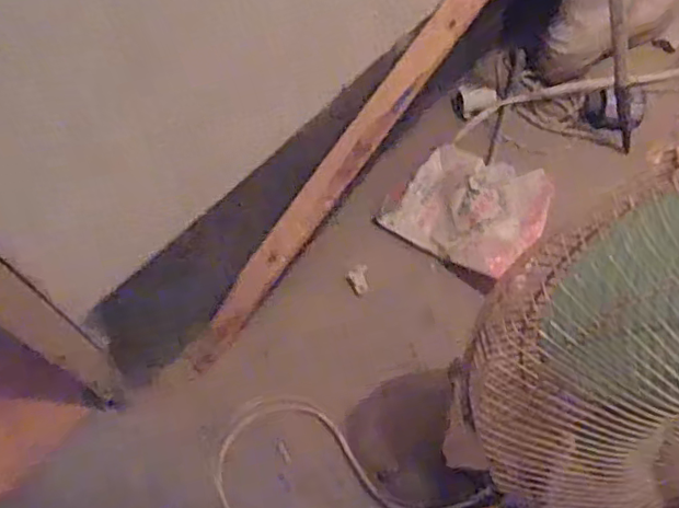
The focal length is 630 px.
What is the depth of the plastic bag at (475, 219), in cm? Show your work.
Edges: (407, 182), (542, 233)
True span: about 19.6 cm
Apparent span = sqrt((542 - 407)^2 + (233 - 182)^2) = 144 px
Depth = focal length * true span / apparent span = 630 * 19.6 / 144 = 85.8 cm
